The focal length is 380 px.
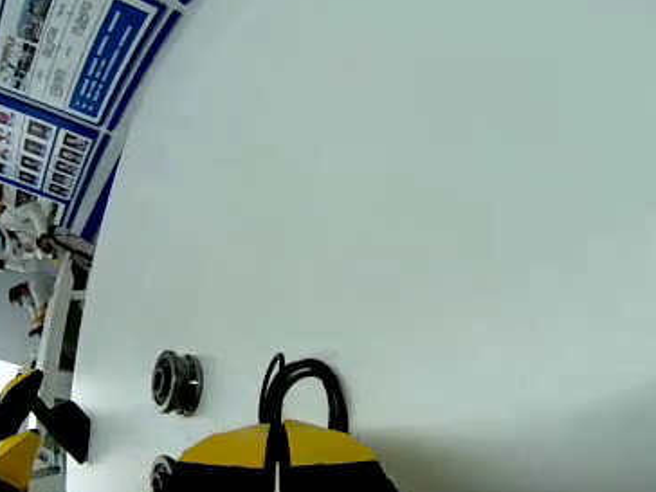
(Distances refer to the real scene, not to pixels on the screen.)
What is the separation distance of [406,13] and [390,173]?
9.8 cm

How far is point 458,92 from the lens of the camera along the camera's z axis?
135 mm

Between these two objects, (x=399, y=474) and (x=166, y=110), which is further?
(x=166, y=110)

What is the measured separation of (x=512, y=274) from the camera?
0.334 feet

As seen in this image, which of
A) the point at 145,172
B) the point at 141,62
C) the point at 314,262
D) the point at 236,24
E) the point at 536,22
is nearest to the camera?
the point at 536,22

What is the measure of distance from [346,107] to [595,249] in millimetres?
141

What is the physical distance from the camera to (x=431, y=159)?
138 mm

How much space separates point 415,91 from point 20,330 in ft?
14.583

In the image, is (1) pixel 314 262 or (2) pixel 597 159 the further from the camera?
(1) pixel 314 262

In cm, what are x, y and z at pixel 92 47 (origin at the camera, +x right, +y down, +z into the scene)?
(-145.8, -128.8, 185.5)

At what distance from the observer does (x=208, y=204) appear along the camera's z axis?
288 mm

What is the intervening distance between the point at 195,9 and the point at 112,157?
59.76 inches

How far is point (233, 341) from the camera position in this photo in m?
0.200

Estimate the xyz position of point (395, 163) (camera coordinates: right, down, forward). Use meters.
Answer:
(0.028, -0.033, 0.151)

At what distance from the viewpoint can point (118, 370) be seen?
0.358 metres

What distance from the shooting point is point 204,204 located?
0.297m

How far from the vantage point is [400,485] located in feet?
0.335

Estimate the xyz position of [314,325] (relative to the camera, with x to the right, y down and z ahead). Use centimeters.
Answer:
(-0.5, 3.3, 15.7)

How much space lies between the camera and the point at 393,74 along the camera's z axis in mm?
167

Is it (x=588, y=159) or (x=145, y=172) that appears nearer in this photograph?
(x=588, y=159)

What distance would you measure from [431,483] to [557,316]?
6.0 cm

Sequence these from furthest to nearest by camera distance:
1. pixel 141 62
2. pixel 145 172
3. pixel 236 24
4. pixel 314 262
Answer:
pixel 141 62 → pixel 145 172 → pixel 236 24 → pixel 314 262

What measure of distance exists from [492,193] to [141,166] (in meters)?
0.620
